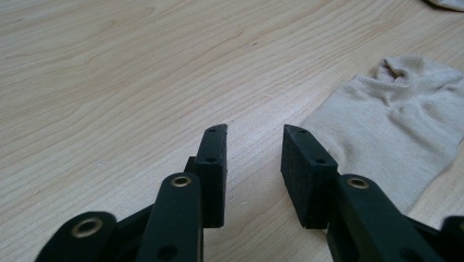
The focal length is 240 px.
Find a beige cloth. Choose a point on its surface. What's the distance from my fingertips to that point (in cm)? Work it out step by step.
Where the fingertips would meet: pixel (252, 146), depth ≈ 11.4 cm
Beige cloth: pixel (385, 124), depth ≈ 16.8 cm
Forward = object depth − fingertip depth = 16.8 − 11.4 = 5.4 cm
Right of the fingertips ≈ 10.0 cm
Down from the fingertips ≈ -1.2 cm
Distance = √(forward² + right² + down²) = √(5.4² + 10.0² + (-1.2)²) = 11.4 cm
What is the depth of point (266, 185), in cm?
14.7
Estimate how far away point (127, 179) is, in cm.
14.9
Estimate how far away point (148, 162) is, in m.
0.155
